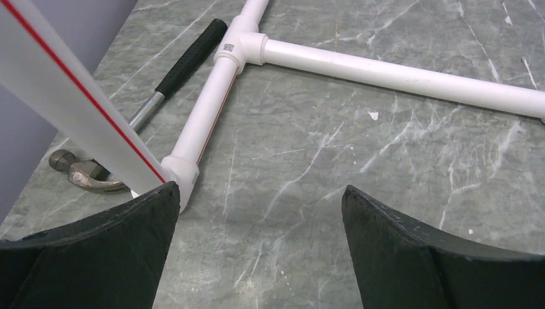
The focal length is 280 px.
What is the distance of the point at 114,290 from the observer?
88 mm

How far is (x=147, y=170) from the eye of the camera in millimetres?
171

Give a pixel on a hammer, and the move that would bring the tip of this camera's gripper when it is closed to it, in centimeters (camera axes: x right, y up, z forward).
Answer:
(96, 177), offset (-15.1, -0.1, 9.8)

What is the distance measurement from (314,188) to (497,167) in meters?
0.176

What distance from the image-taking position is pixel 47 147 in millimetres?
294

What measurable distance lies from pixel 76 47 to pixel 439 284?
413 millimetres

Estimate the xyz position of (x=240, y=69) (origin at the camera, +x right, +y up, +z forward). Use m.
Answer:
(-0.035, 0.095, 0.305)

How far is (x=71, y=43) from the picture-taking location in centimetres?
32.1

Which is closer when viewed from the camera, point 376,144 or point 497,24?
point 376,144

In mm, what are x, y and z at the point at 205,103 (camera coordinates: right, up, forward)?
(-64, 50, 265)

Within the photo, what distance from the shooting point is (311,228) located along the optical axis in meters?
0.236

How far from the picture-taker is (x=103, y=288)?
0.268ft

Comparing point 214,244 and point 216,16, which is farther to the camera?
point 216,16

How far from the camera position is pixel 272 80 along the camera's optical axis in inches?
12.36

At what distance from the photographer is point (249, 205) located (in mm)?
246

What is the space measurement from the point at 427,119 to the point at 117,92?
338mm

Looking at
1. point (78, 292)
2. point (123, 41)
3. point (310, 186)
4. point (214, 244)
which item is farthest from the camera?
point (123, 41)

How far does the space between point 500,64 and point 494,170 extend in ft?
0.489
